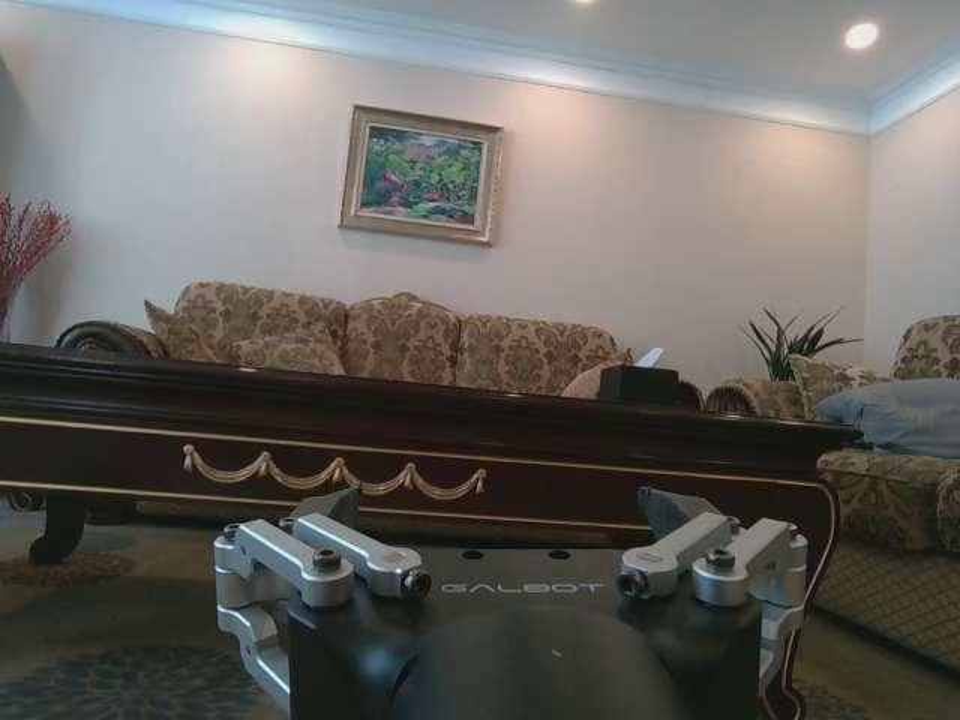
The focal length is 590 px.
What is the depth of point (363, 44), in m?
3.079
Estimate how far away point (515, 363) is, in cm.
268.9
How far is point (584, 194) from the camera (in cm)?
316.7
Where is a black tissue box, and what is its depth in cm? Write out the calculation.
Pixel: (654, 386)
Opposite edges: (600, 381), (678, 388)
Apparent size = √((678 − 600)² + (388 − 381)²) = 78 px
True size ≈ 15.8 cm
Distance = focal length × true size / apparent size = 590 × 15.8 / 78 = 119.5 cm
